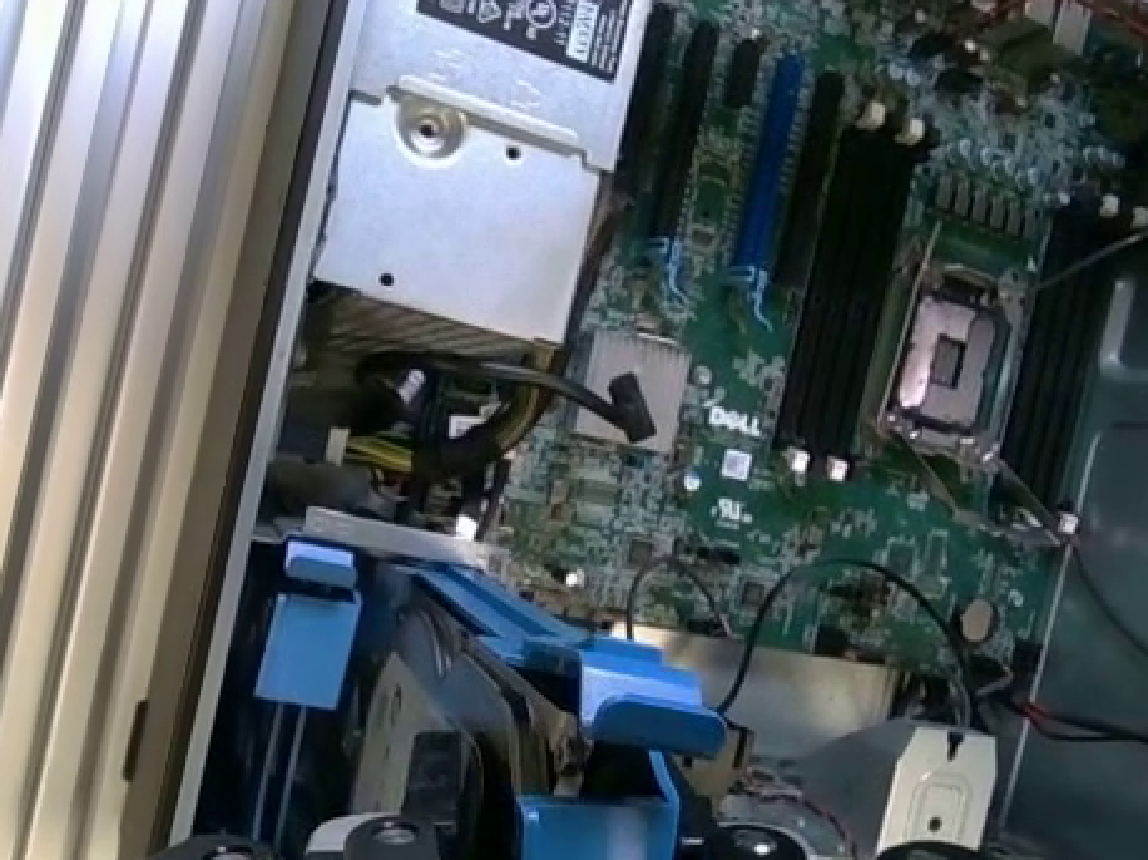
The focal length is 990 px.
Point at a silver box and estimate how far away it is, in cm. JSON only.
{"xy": [480, 141], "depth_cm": 23.1}
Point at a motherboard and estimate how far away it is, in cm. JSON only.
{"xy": [813, 299], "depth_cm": 42.9}
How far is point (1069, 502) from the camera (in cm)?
47.9
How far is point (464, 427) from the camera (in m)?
0.338
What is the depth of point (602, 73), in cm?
23.7
